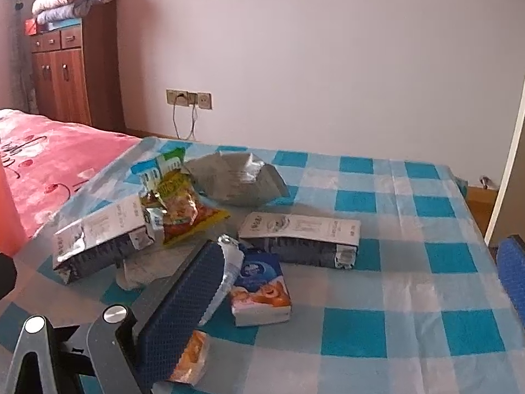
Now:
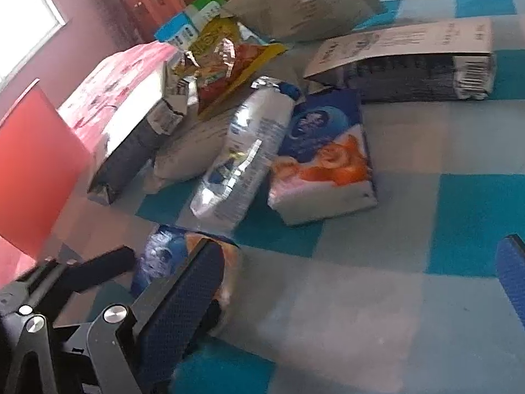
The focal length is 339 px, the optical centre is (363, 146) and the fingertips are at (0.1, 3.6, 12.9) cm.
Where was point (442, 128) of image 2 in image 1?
[325, 283]
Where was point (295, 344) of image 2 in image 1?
[251, 390]
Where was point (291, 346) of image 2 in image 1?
[249, 391]
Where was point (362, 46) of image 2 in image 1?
[279, 225]
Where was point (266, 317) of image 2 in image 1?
[230, 376]
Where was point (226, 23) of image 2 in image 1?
[184, 178]
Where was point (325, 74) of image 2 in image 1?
[255, 239]
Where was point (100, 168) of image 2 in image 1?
[74, 256]
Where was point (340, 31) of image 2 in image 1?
[257, 204]
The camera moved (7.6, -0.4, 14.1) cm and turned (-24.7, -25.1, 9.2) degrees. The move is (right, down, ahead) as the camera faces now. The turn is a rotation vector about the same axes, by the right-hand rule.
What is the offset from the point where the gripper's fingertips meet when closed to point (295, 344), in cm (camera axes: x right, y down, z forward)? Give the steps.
Match in image 1: (251, 390)
Lens distortion: too large to triangulate
Depth by eye ≈ 13.4 cm
Right of the camera ≈ -3.1 cm
Down from the camera ≈ 9.0 cm
Offset = (right, down, depth) - fingertips = (-3.1, 9.0, 13.4) - (0.1, 3.6, 12.9) = (-3.2, 5.4, 0.5) cm
If I closed now, would that point be between the fingertips? no
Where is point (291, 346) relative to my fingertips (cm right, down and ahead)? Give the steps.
Match in image 1: (249, 391)
Lens distortion: too large to triangulate
Depth by eye ≈ 13.4 cm
Right of the camera ≈ -3.3 cm
Down from the camera ≈ 9.2 cm
Offset = (right, down, depth) - fingertips = (-3.3, 9.2, 13.4) - (0.1, 3.6, 12.9) = (-3.4, 5.6, 0.5) cm
If I closed now, would that point be between the fingertips? no
